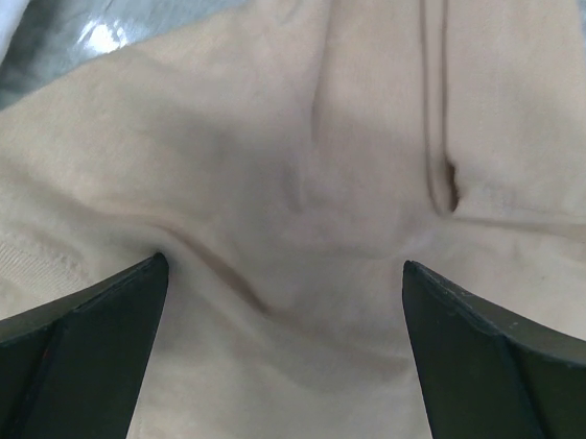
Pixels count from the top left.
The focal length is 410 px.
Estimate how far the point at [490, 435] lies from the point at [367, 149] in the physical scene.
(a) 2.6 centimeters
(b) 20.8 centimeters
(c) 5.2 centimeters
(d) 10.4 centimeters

d

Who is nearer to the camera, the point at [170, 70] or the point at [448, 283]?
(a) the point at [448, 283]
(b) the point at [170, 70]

a

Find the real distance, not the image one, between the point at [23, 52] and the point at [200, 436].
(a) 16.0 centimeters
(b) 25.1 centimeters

a

